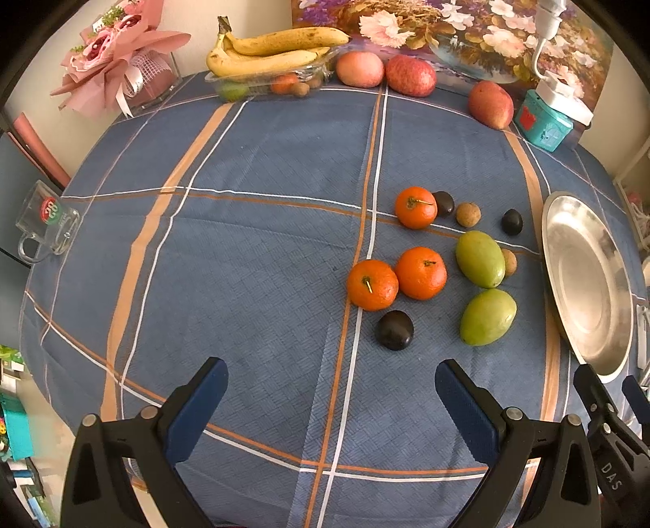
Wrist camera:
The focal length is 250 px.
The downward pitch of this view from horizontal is 67 deg.
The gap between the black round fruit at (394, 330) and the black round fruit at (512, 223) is 148 mm.
